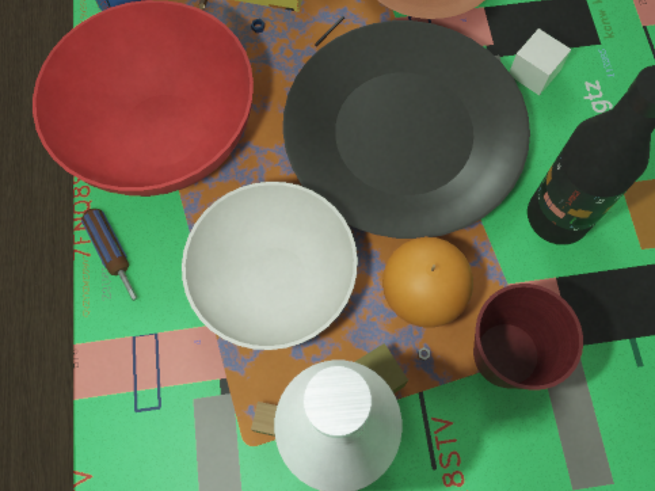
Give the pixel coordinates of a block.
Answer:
[265,418]

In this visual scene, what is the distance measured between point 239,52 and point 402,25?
177 mm

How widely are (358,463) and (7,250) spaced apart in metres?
1.196

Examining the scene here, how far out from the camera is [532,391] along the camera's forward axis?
62.4cm

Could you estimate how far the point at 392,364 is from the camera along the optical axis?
0.596 m

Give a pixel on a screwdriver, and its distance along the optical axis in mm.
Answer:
[107, 246], 652 mm

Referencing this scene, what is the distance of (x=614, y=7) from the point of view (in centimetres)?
75.1

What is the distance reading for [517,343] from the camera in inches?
24.87

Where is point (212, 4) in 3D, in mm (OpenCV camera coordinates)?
(-124, -258, 758)

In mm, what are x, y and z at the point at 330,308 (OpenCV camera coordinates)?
(2, 54, 622)

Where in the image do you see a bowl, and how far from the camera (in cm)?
(144, 98), 71.7 cm

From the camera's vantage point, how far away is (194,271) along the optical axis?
2.047 feet

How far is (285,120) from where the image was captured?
68.6 cm

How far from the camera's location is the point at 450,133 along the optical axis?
699 mm

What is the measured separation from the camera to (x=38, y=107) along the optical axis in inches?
25.01

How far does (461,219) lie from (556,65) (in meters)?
0.182
